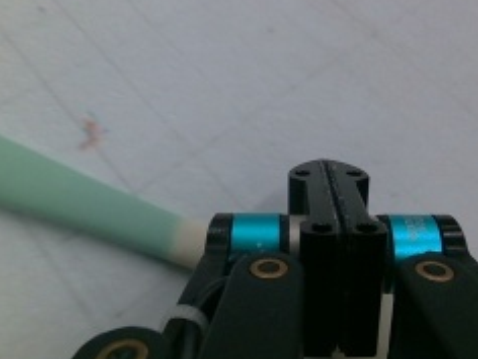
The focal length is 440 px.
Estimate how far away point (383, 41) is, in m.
0.15
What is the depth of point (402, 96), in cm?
14.4
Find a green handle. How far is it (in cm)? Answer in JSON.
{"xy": [5, 173], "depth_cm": 11.2}
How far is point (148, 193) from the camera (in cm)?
11.7
